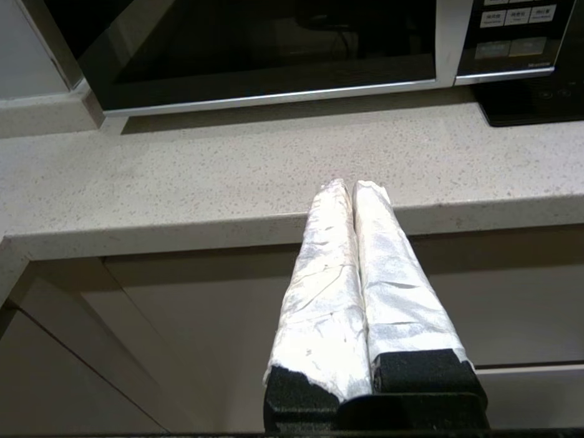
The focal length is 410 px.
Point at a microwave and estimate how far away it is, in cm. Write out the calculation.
Position in the image: (183, 50)
Endpoints: (72, 52), (558, 52)
Size in pixels = 558 - 72 = 486 px
True size ≈ 49.0 cm
Depth = focal length · true size / size in pixels = 410 · 49.0 / 486 = 41.3 cm
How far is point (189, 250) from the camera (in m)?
0.417
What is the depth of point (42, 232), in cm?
39.7
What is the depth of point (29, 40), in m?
0.447
